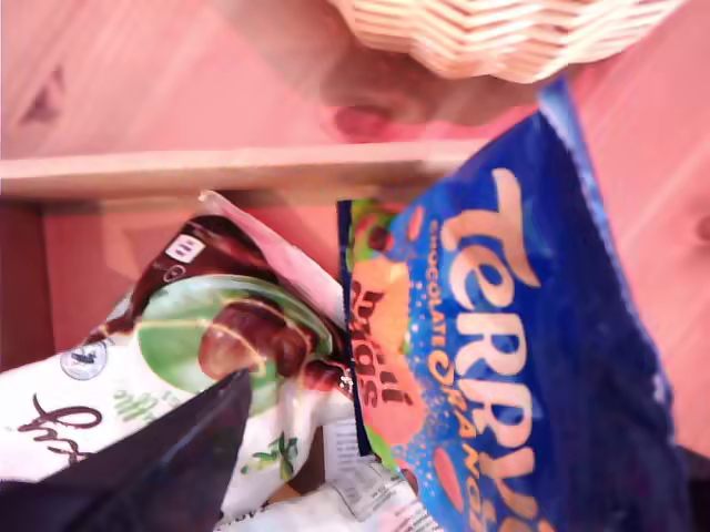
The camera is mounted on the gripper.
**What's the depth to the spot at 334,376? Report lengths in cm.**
19.0 centimetres

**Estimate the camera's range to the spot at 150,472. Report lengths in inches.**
3.4 inches

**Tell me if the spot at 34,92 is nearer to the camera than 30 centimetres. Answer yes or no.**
Yes

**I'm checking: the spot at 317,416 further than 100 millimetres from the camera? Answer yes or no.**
Yes

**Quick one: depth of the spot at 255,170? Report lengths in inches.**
6.6 inches

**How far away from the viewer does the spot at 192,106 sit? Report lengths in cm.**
21.8 centimetres

